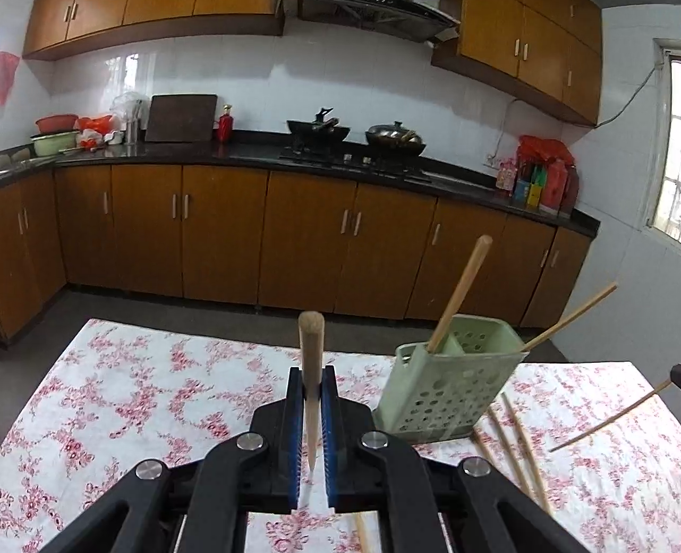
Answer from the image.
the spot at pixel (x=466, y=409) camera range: 33 centimeters
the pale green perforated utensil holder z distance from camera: 29 centimeters
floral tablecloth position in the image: (x=143, y=390)
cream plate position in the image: not visible
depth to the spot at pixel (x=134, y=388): 32 centimeters
